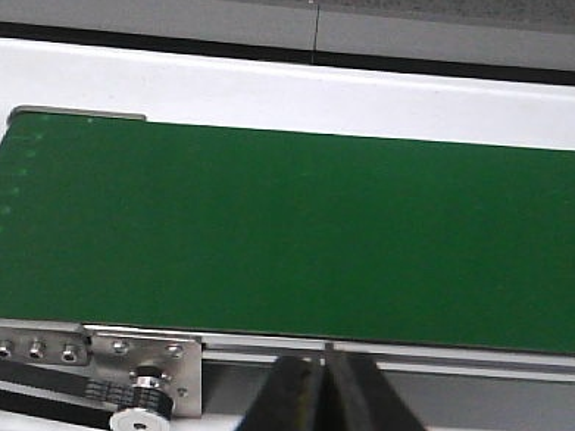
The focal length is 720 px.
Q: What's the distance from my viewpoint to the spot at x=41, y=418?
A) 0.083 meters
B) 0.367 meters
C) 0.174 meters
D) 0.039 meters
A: B
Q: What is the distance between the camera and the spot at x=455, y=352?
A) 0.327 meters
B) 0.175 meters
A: A
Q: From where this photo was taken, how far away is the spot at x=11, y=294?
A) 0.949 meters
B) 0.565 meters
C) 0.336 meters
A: C
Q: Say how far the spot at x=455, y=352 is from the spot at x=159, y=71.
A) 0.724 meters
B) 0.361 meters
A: B
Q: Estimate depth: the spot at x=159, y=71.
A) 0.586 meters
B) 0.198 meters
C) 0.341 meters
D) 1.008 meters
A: A
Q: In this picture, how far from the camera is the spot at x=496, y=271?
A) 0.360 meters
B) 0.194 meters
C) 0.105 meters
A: A
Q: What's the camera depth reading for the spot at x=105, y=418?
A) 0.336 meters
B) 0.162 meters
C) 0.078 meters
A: A
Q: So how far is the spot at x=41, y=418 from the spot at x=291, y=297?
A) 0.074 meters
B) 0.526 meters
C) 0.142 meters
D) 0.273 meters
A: C
